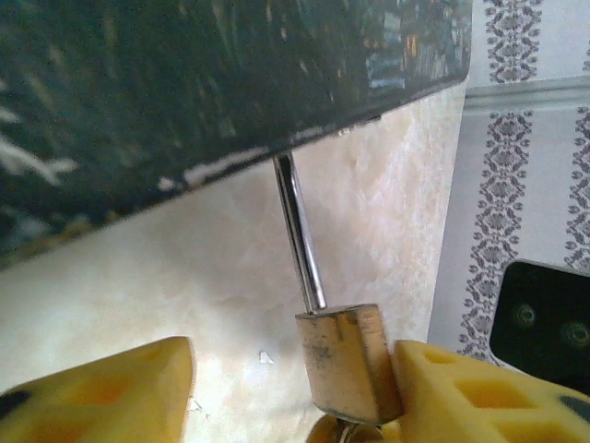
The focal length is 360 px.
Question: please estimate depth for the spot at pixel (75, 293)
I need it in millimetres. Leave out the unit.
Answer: 112

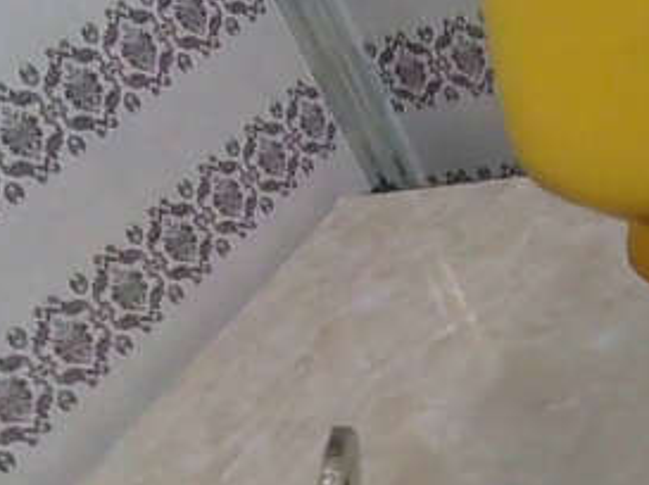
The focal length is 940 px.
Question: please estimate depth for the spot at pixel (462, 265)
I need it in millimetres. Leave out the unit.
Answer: 637

